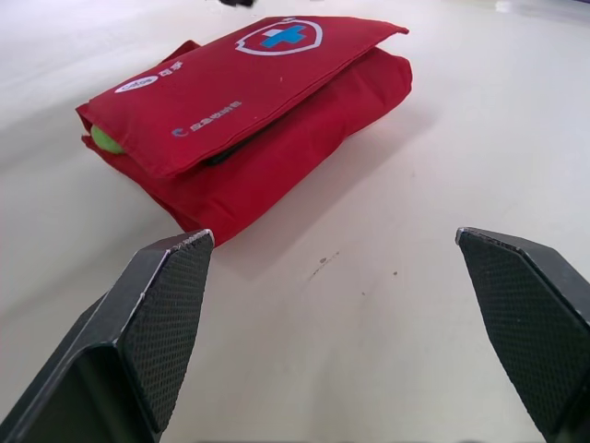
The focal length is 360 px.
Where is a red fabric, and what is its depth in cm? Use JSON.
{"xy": [296, 122], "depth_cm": 20.4}
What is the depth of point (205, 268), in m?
0.096
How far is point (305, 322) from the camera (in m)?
0.167
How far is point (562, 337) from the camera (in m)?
0.062
